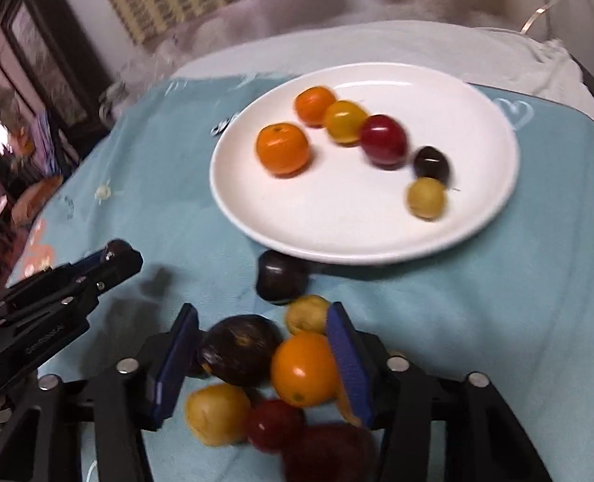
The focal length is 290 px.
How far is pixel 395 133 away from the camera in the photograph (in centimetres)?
19.2

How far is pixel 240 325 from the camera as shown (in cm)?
15.9

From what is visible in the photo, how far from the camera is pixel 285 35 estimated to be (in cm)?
50.1

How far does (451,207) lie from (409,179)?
0.042 metres

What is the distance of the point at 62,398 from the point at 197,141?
334 millimetres

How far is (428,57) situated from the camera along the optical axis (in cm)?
32.6

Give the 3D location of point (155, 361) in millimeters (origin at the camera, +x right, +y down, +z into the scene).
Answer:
(-41, 36, 73)

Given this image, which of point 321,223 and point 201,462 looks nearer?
point 201,462

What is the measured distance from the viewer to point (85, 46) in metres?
0.944

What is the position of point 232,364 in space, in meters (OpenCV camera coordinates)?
(-0.032, 0.065, 0.138)

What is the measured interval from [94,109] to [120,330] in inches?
58.52

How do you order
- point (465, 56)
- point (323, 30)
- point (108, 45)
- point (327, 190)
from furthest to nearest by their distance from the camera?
1. point (108, 45)
2. point (323, 30)
3. point (465, 56)
4. point (327, 190)

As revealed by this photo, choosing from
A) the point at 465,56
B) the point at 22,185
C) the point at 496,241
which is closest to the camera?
the point at 496,241

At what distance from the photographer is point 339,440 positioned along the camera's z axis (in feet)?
0.343

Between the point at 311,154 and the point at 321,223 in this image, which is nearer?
the point at 321,223

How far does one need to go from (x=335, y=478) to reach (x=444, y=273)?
128mm

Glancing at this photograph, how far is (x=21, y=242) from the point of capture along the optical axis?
1.707 m

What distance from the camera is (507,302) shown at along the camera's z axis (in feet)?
0.449

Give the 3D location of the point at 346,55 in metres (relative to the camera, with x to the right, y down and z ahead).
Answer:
(0.086, -0.291, 0.384)

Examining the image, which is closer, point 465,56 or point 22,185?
point 465,56

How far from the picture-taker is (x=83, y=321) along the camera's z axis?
4.53 inches

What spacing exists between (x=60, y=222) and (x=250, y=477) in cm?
41.8
